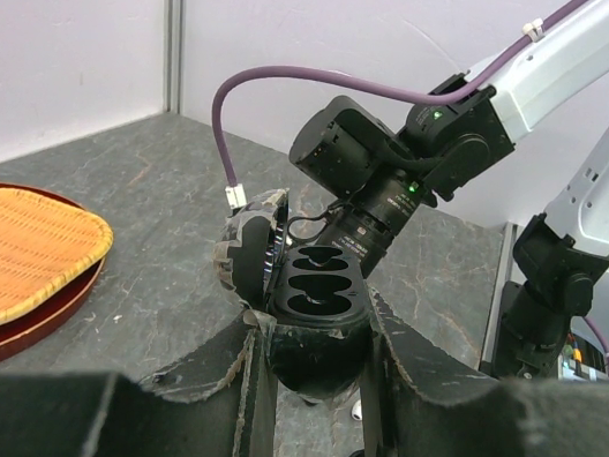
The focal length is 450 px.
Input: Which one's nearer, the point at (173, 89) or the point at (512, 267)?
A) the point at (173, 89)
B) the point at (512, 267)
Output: B)
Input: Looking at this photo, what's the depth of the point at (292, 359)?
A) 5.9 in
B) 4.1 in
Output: B)
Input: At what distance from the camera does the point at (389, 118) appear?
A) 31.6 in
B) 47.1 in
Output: A)
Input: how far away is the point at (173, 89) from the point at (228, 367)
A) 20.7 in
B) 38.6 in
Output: B)
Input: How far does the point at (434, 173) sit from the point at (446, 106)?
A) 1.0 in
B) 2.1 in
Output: B)
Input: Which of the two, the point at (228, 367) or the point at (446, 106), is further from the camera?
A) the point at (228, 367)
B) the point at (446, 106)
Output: B)
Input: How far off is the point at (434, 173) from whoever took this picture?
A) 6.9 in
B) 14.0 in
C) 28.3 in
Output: B)
